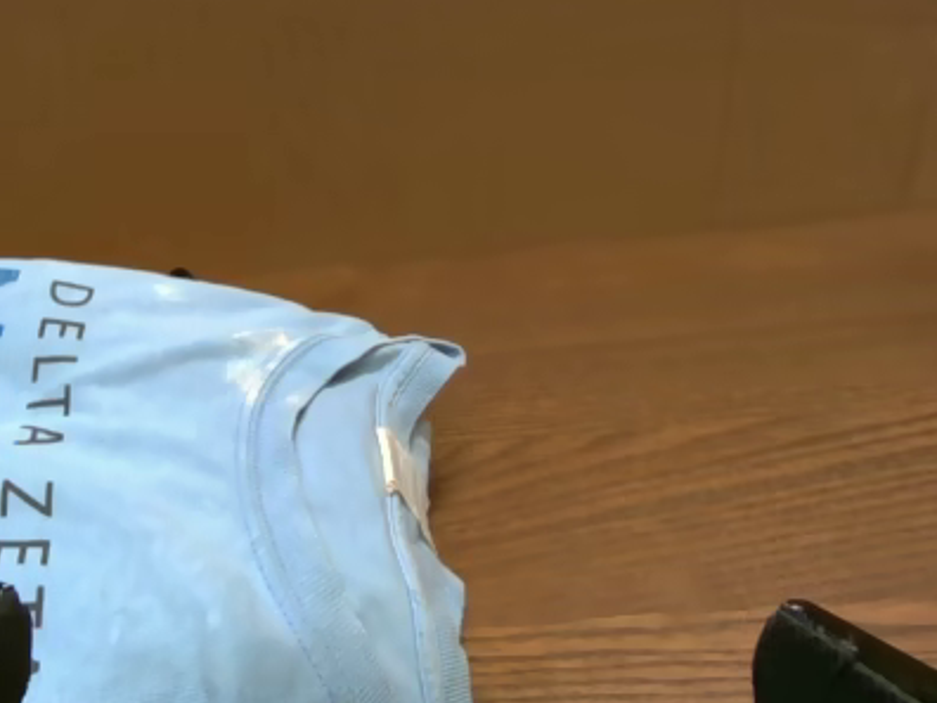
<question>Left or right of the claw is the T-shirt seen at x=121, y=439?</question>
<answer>left</answer>
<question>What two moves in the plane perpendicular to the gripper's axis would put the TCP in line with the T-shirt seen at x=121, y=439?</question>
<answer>left 8.5 centimetres and down 5.4 centimetres</answer>
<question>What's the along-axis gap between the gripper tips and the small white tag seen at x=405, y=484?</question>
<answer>15.5 centimetres</answer>
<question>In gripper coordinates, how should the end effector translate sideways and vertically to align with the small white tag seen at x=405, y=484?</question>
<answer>right 0.3 centimetres and down 8.9 centimetres</answer>
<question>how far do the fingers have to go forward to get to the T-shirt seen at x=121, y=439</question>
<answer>12.9 centimetres</answer>
